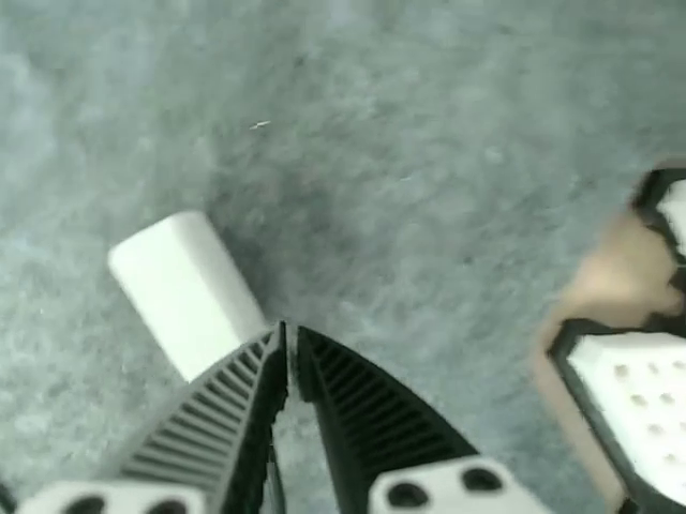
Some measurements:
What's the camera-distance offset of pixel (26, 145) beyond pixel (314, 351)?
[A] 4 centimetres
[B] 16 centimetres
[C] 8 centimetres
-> A
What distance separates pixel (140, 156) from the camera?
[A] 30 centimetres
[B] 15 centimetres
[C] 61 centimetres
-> B
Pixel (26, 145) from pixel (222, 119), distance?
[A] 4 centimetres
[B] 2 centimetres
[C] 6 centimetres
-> C
